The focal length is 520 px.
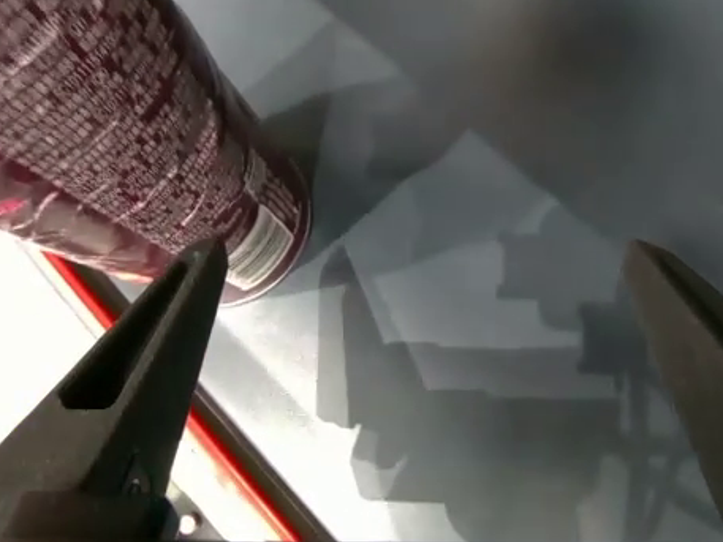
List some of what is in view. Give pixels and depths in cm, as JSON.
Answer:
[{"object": "can", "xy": [95, 128], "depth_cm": 9.3}]

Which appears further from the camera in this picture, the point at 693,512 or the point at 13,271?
the point at 13,271

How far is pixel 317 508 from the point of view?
0.622ft

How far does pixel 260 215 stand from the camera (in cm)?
16.4

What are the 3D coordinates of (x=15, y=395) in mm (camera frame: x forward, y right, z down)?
(209, -135, 49)

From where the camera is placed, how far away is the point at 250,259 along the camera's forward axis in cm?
17.5

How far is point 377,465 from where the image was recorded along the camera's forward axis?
7.39 inches

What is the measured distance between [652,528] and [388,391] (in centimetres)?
10.2

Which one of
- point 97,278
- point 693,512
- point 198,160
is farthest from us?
point 97,278

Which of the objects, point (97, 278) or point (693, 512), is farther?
point (97, 278)

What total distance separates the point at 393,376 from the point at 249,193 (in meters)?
0.087

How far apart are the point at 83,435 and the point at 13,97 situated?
50 mm

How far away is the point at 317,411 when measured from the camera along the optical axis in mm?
196

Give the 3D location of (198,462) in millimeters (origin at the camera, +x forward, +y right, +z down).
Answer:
(196, -61, 71)

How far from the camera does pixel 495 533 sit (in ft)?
0.579

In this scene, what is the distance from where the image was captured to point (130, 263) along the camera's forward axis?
0.136 m

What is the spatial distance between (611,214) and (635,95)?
0.170ft

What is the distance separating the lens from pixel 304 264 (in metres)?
0.209
